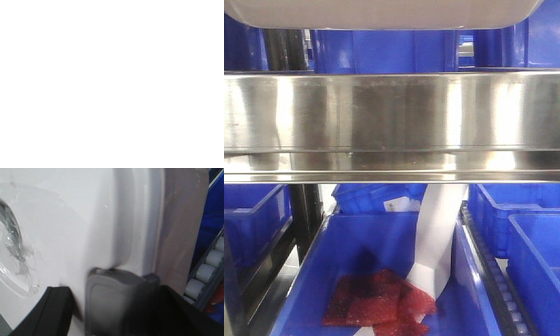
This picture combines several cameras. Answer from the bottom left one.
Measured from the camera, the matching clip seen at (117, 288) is 8.0 centimetres away.
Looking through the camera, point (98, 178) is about 7.6 centimetres away.
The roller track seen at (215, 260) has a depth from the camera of 34.0 centimetres.
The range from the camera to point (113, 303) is 8.4 centimetres.
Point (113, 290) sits 8.2 centimetres from the camera.
